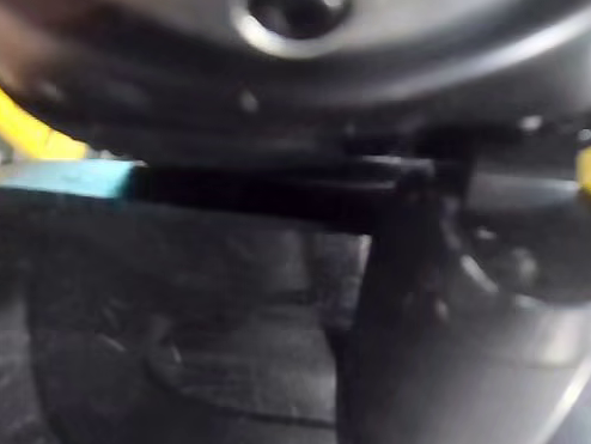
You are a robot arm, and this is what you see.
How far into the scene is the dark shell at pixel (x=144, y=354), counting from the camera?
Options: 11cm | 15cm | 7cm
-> 11cm
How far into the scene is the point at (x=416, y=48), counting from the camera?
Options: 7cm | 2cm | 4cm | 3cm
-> 4cm
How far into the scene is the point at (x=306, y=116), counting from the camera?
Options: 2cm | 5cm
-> 5cm
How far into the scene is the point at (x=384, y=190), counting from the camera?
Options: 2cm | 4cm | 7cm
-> 7cm
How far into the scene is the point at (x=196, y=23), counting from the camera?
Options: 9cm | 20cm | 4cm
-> 4cm
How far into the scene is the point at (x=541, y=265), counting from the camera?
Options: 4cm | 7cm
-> 4cm
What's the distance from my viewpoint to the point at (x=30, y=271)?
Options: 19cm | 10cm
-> 10cm
